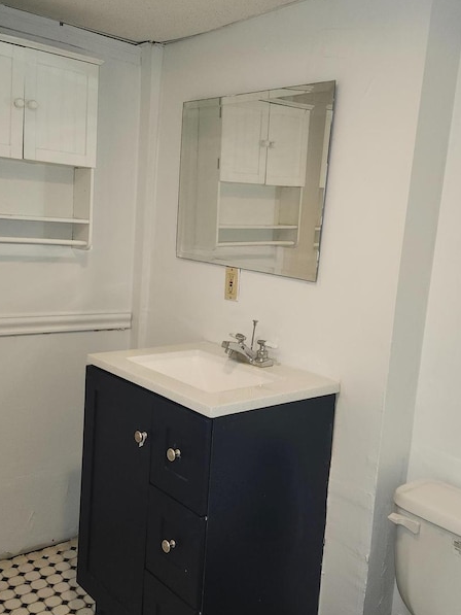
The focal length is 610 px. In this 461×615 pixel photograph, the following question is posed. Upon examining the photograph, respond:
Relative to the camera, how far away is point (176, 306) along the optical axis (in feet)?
8.22

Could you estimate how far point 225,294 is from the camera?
2.28 m

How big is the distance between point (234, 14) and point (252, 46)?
0.12m

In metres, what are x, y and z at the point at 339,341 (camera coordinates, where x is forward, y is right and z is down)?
(1.89, 0.33, 0.10)

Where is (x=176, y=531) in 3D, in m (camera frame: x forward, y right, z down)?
(1.72, -0.15, 0.62)

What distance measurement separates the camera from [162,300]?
258 centimetres

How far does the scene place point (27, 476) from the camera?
2490 millimetres

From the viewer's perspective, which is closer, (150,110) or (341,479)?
(341,479)

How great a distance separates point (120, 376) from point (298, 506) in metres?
0.67

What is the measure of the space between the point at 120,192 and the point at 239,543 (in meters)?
1.54

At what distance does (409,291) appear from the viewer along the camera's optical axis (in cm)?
176

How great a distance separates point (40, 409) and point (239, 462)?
1.14 m

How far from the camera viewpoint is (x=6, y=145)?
6.78 feet

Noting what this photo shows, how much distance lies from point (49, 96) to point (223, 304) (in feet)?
3.17

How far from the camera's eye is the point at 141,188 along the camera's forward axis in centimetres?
263

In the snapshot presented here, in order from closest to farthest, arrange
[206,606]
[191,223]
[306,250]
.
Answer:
[206,606]
[306,250]
[191,223]

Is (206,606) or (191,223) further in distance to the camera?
(191,223)

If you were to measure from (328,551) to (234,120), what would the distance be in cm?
149

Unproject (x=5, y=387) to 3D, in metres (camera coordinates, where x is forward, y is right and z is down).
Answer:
(2.38, -0.88, 0.31)

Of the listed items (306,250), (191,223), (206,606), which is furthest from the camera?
(191,223)

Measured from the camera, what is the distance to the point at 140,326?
2.68 m

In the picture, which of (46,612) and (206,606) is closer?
(206,606)

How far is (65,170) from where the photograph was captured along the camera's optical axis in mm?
2419
